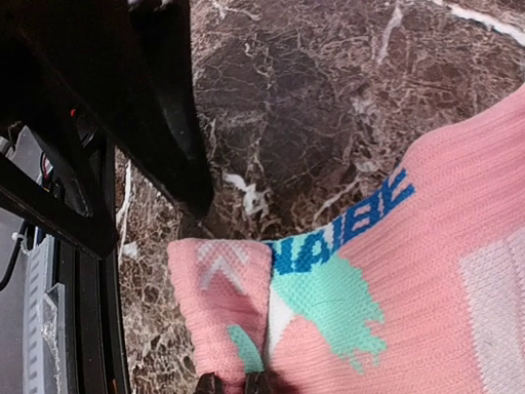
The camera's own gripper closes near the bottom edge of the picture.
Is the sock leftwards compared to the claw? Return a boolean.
false

